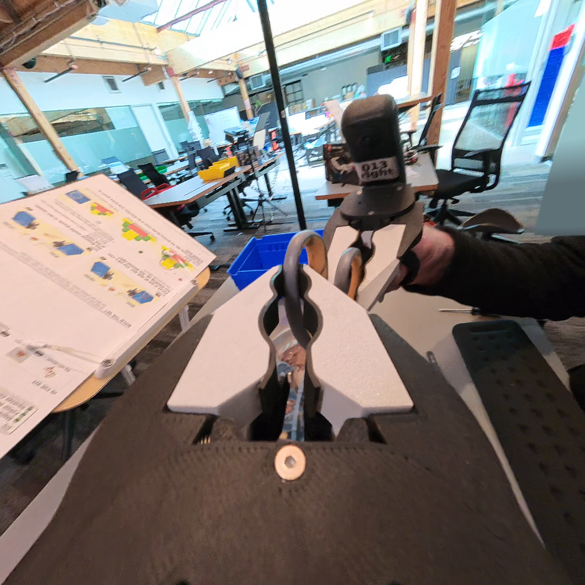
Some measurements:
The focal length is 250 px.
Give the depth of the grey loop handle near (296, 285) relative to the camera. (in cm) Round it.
Roughly 12 cm.
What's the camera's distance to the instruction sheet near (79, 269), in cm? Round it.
About 39 cm from the camera.
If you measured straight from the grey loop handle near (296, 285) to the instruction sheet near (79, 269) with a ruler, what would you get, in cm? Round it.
The distance is about 43 cm.
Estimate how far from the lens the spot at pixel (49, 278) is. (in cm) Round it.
I'd estimate 36 cm.
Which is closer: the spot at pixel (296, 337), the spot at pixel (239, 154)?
That would be the spot at pixel (296, 337).
